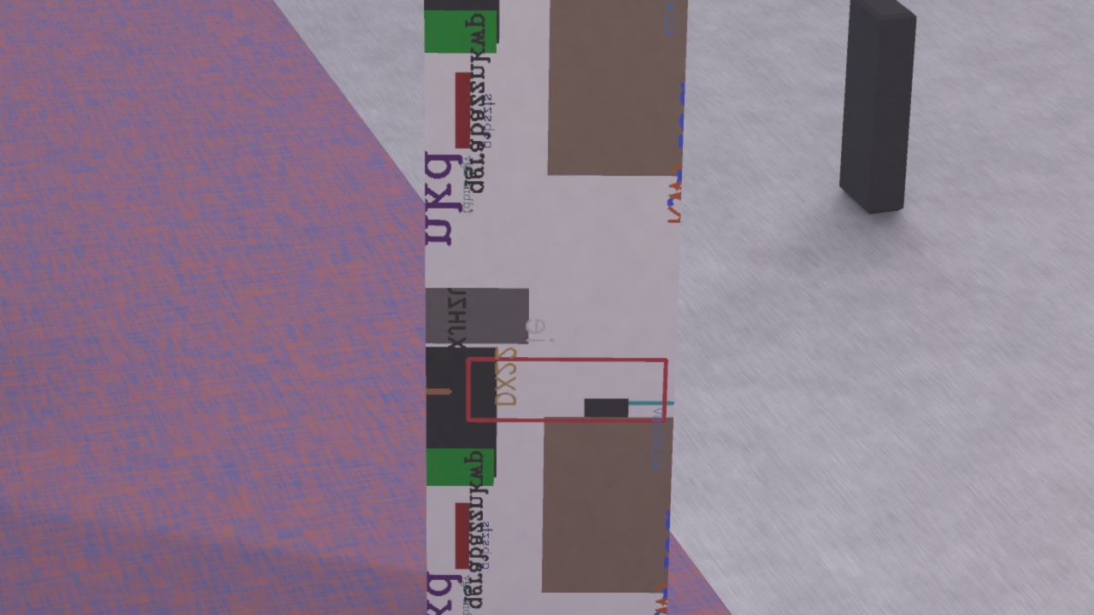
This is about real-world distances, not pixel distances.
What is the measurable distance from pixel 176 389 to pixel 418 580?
155mm

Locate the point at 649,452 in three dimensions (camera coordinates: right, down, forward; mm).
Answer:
(23, 32, 668)

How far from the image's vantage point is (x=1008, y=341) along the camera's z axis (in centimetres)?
275.9

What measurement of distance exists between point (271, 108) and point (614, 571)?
615mm

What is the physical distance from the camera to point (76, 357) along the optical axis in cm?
104.4

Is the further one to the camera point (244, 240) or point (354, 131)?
point (354, 131)

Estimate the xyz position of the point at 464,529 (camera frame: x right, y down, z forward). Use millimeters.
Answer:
(-19, 50, 675)

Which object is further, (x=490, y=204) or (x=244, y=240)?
(x=244, y=240)

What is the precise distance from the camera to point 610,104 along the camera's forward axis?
0.633 m

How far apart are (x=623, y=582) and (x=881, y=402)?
197.9 centimetres

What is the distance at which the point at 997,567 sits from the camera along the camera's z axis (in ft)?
7.805

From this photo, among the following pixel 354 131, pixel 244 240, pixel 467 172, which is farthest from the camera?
pixel 354 131

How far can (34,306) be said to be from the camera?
1.082 meters

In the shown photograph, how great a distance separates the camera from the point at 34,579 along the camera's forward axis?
0.905 metres

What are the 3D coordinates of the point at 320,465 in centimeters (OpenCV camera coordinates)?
(-7.4, 5.2, 97.3)

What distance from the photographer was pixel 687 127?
3236 millimetres

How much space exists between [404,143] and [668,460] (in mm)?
2529

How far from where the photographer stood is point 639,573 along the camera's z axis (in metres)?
0.681

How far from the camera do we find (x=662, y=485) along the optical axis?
0.671 metres

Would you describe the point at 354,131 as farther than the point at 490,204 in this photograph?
Yes

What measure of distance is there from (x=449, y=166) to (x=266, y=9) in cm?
75.5

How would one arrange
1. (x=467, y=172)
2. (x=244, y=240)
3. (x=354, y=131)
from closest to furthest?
1. (x=467, y=172)
2. (x=244, y=240)
3. (x=354, y=131)

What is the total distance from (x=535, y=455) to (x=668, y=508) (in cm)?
3.3
